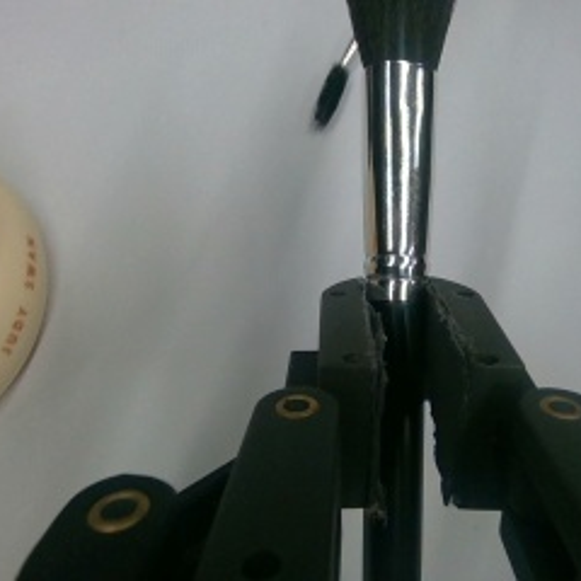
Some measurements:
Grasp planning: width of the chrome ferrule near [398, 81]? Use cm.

1.1 centimeters.

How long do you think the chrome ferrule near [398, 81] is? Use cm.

4.3 centimeters.

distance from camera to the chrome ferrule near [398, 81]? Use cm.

9.4 centimeters.

